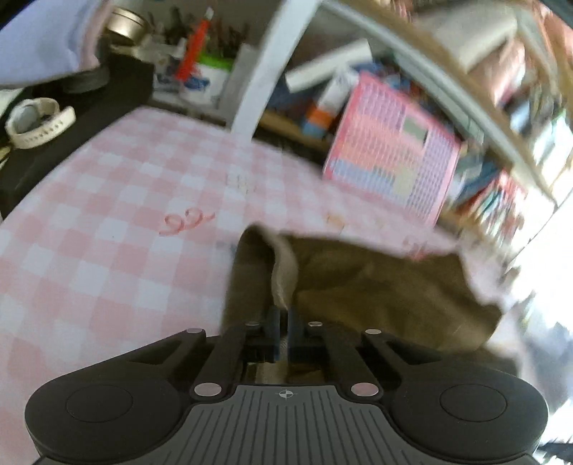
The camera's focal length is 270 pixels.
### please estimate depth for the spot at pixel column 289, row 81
0.365m

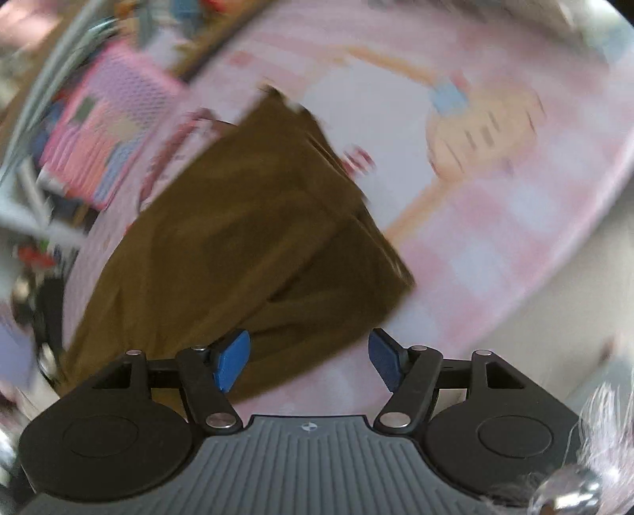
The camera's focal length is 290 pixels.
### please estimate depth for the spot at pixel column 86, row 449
0.038m

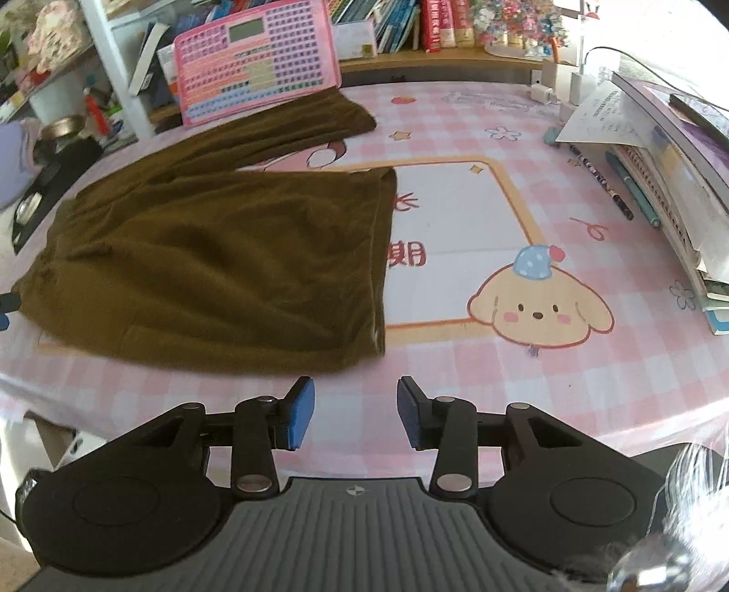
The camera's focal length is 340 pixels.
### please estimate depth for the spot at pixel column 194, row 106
0.526m

